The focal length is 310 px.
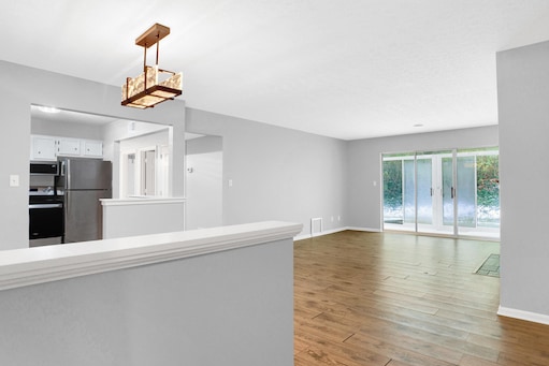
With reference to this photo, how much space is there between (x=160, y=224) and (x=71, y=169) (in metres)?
3.33

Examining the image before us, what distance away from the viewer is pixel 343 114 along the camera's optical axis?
543cm

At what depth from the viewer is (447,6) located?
6.92 ft

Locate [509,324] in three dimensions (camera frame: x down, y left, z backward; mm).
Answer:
(1194, -1986, -2525)

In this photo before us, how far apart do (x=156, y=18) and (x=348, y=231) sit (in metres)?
6.79

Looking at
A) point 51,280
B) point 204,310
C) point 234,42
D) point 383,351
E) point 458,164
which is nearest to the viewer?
point 51,280

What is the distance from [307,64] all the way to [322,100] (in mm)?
1397

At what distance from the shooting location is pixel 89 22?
8.09 feet

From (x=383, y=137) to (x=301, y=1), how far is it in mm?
6315

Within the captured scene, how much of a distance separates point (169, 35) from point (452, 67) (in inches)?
112

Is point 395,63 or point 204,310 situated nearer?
point 204,310

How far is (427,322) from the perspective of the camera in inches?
103

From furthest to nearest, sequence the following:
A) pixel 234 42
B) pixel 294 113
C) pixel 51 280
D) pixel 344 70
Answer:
pixel 294 113 > pixel 344 70 > pixel 234 42 > pixel 51 280

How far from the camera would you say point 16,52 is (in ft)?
10.1

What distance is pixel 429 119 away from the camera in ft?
18.8

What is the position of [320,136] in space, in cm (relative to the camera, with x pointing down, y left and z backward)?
(-116, -118, -771)

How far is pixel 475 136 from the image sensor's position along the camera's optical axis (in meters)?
6.53

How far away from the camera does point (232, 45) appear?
2.82m

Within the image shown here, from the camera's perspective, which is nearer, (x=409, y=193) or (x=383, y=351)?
(x=383, y=351)

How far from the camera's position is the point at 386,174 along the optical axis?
26.4 ft

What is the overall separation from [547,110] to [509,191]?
741 mm

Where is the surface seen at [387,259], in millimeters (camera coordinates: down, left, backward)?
(1218, -1816, -4896)

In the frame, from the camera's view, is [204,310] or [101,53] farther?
[101,53]
